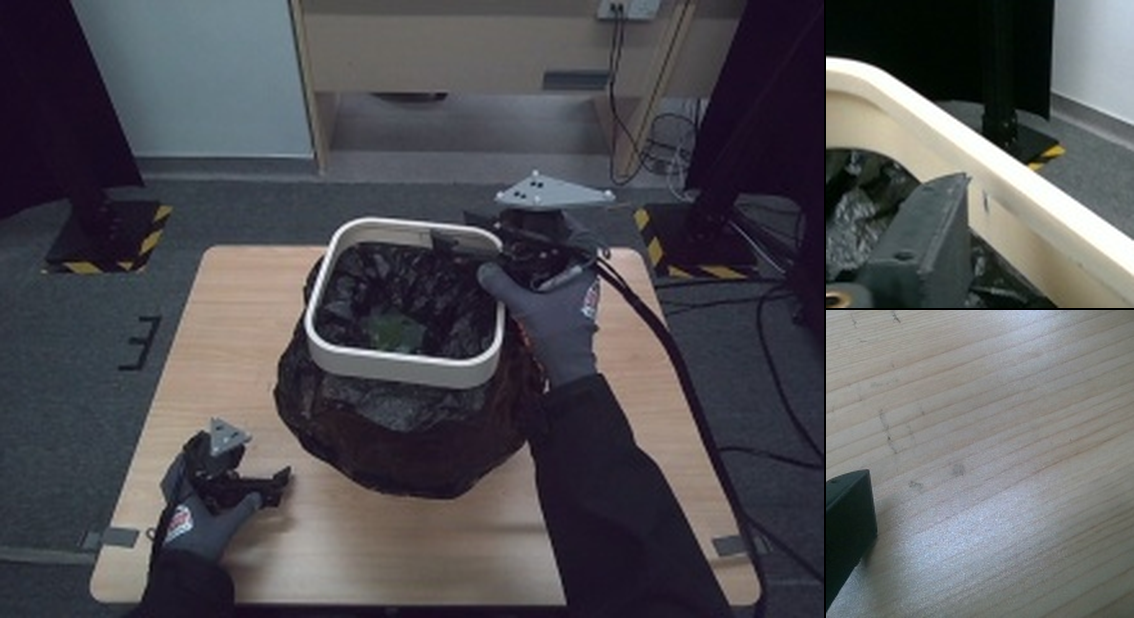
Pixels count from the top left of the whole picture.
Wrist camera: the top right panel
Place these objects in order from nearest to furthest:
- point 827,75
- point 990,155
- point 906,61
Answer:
point 990,155 → point 827,75 → point 906,61

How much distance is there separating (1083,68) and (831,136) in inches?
68.53

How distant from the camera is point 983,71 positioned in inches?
69.41

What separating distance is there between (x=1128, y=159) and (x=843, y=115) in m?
1.634

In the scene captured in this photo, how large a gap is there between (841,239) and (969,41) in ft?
5.468

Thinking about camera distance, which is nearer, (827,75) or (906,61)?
(827,75)

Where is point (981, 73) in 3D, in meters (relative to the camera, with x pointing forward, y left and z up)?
(1.851, -0.010, 0.288)

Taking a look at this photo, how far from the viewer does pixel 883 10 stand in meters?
1.534

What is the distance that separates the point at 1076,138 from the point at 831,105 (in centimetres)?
172.3

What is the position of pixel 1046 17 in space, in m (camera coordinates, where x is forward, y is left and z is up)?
(1.563, -0.208, 0.418)

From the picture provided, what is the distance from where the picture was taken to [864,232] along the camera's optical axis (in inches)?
6.00

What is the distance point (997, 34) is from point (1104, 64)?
40.1cm

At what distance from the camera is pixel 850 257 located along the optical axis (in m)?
0.147

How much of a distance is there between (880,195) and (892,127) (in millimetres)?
22

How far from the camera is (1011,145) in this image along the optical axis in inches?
69.99

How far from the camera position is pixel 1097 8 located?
1675mm

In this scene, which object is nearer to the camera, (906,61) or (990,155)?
(990,155)

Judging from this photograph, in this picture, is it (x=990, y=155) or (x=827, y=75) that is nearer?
(x=990, y=155)

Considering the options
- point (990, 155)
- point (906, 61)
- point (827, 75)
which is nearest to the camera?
point (990, 155)

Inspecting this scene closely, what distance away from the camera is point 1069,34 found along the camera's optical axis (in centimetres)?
182.1

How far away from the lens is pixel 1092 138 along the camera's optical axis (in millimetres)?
1837

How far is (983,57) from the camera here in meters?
1.725

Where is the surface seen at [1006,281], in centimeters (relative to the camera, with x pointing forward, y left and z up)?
(12.1, -0.7, -3.1)
